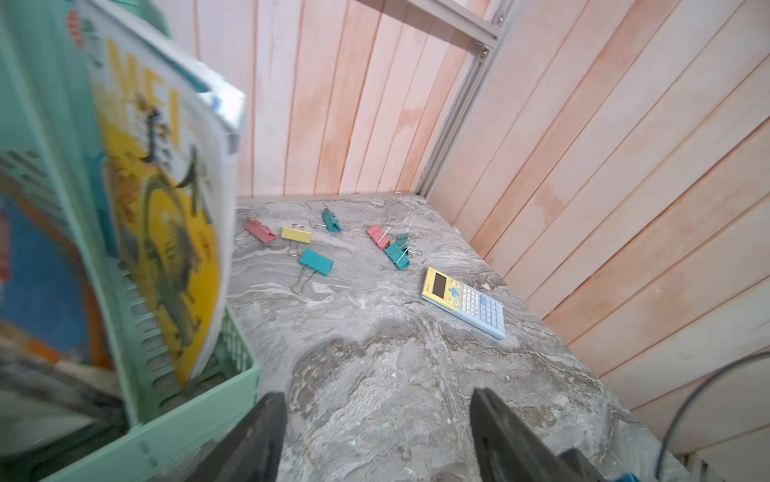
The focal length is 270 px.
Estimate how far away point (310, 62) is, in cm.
45.8
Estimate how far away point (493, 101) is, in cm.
62.5
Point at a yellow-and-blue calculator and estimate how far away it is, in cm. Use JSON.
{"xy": [462, 302], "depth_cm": 48.4}
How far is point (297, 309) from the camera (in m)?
0.379
